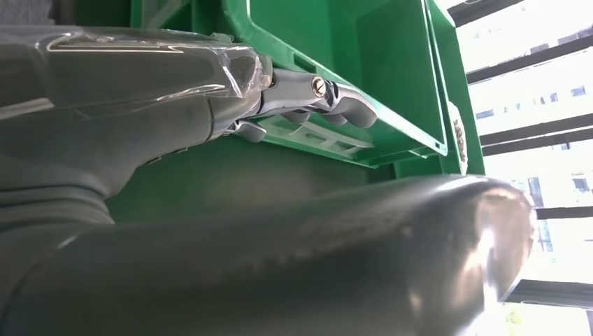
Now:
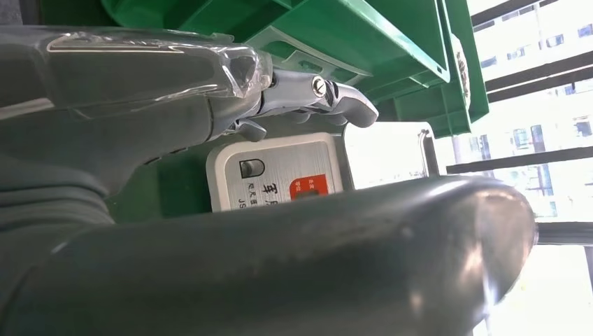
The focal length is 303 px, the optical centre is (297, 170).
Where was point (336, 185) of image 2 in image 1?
hidden
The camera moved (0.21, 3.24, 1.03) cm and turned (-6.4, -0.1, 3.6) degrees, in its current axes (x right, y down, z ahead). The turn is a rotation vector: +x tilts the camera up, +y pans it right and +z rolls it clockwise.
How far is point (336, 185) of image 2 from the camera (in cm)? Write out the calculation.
In image 1: hidden, so can't triangulate
Depth ≈ 21.0 cm
